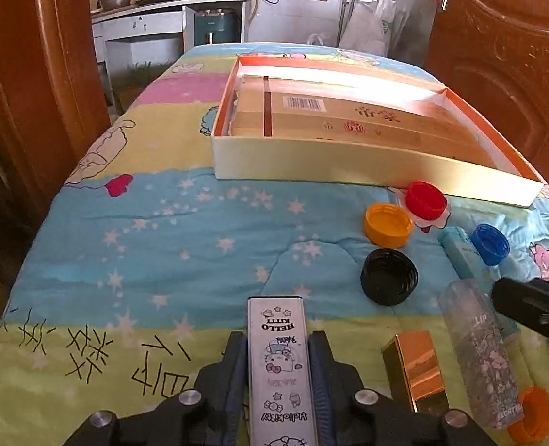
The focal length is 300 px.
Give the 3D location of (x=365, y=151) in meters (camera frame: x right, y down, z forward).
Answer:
(0.060, -0.049, 0.190)

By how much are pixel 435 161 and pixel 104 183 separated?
24.3 cm

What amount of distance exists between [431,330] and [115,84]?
208.4cm

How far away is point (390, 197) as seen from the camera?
20.0cm

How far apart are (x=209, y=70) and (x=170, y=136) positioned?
21.8 centimetres

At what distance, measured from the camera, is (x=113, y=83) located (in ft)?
5.164

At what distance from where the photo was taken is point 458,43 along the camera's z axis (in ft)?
2.354

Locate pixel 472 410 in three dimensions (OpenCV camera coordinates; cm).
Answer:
(9.4, 8.4, 9.6)

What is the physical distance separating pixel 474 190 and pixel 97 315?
0.917 feet

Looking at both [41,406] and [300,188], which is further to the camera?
[300,188]

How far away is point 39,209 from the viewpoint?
0.575 ft

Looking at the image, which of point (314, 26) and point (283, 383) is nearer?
point (283, 383)

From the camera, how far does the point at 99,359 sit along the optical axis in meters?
0.108

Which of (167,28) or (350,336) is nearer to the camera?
(350,336)

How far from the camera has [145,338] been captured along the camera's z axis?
119 mm

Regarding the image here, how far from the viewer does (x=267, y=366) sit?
0.345 feet

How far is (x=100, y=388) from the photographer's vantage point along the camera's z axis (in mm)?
99

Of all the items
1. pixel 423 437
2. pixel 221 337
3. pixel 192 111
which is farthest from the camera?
pixel 192 111

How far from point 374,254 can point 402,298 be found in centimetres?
2.8

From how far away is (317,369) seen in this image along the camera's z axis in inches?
3.65

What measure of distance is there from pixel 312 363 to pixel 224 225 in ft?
0.317

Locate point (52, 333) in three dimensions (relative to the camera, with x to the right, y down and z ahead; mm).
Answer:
(-114, 51, 112)

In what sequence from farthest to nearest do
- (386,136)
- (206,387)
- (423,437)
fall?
1. (386,136)
2. (206,387)
3. (423,437)
